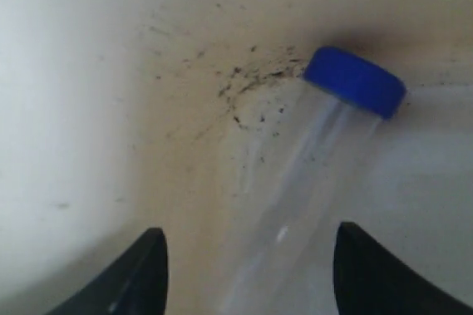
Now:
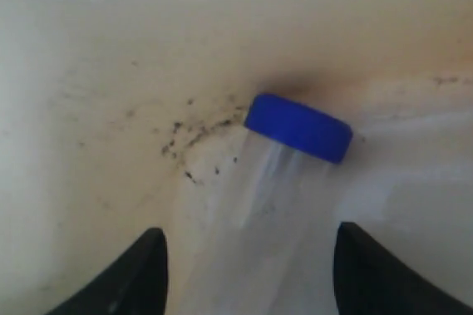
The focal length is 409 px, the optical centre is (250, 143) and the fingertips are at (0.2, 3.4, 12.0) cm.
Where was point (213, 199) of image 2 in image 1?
[255, 144]
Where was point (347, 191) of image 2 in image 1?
[386, 153]
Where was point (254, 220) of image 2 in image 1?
[296, 169]
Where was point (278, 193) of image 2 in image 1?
[322, 145]
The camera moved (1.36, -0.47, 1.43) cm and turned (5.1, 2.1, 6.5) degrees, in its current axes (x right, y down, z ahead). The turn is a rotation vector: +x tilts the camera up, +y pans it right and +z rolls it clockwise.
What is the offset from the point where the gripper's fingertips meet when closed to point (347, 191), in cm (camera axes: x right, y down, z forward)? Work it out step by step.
In image 1: (386, 153)
Lens distortion: small
With the camera's turn undone = (386, 153) rotated by (-5.1, -2.1, -6.5) degrees = (372, 175)
Shift in x = 372 - 347 = 25 px
Pixels from centre = 372 - 250 = 122 px
Depth = (focal length · move right - pixels from centre · move ahead) / shift = (409 · 1.36 - 122 · 1.43) / 25 = (556.24 - 174.46) / 25 = 381.78 / 25 = 15.3 cm
Right of the camera = (x - centre x) · depth / focal length = (347 - 250) · 15.3 / 409 = 3.6 cm
Down from the camera = (y - centre y) · depth / focal length = (191 - 143) · 15.3 / 409 = 1.8 cm
Offset = (right, down, depth) - fingertips = (3.6, 1.8, 15.3) - (0.2, 3.4, 12.0) = (3.4, -1.6, 3.3) cm
If I closed now, would that point be between the fingertips? no
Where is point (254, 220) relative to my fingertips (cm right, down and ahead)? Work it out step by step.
In image 1: (296, 169)
Lens distortion: small
With the camera's turn undone = (296, 169) rotated by (-5.1, -2.1, -6.5) degrees = (286, 201)
Shift in x = 286 - 254 = 32 px
Pixels from centre = 286 - 250 = 36 px
Depth = (focal length · move right - pixels from centre · move ahead) / shift = (409 · 1.36 - 36 · 1.43) / 32 = (556.24 - 51.48) / 32 = 504.76 / 32 = 15.8 cm
Right of the camera = (x - centre x) · depth / focal length = (254 - 250) · 15.8 / 409 = 0.2 cm
Down from the camera = (y - centre y) · depth / focal length = (220 - 143) · 15.8 / 409 = 3.0 cm
Offset = (right, down, depth) - fingertips = (0.2, 3.0, 15.8) - (0.2, 3.4, 12.0) = (0.0, -0.4, 3.8) cm
If I closed now, would that point be between the fingertips? no
